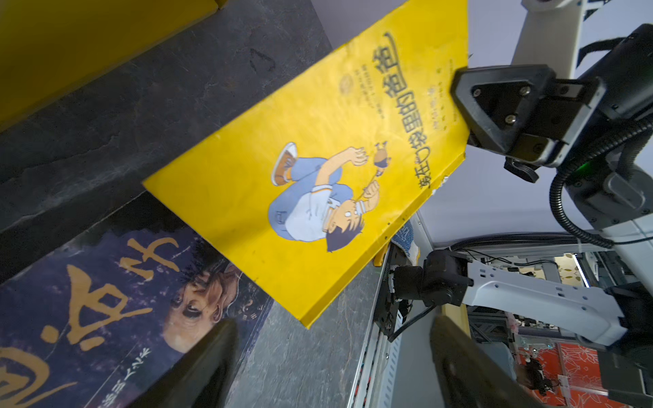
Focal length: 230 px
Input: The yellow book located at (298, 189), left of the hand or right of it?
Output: Left.
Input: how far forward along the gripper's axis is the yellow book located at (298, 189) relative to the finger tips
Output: 0.067 meters.
